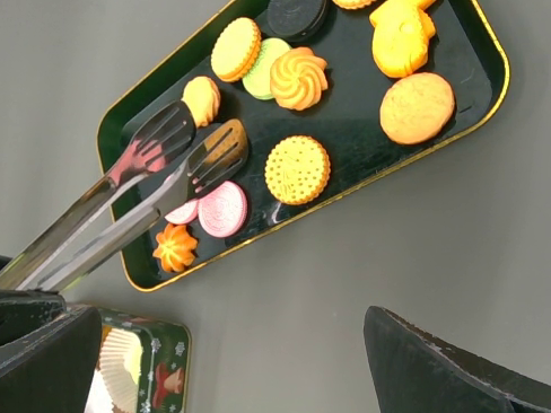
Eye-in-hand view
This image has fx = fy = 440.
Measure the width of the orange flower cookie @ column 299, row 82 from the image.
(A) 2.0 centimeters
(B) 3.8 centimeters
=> B
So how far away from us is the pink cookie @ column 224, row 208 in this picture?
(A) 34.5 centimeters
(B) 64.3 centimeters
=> A
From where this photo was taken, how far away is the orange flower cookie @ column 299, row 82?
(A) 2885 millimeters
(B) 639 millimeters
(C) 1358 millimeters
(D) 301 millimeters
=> D
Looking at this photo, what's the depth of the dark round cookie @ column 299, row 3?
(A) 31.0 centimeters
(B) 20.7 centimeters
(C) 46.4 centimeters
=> A
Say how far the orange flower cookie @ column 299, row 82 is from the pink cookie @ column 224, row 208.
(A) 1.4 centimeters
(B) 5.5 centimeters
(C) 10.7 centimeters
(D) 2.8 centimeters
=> C
